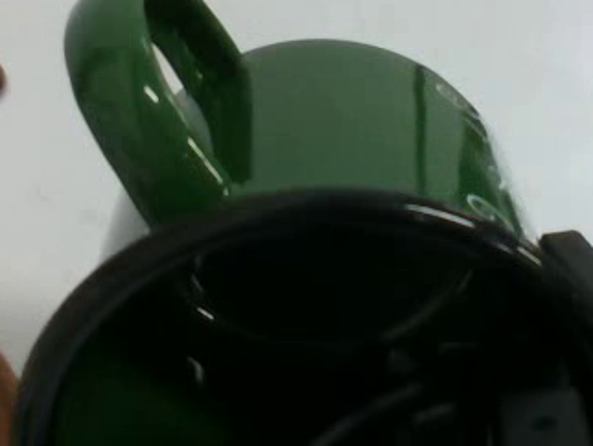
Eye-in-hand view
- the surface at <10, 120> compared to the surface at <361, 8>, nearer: surface at <10, 120>
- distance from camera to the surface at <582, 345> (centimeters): 15
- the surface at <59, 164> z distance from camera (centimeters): 40
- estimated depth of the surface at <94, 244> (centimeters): 38
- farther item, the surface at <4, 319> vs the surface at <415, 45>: surface at <415, 45>
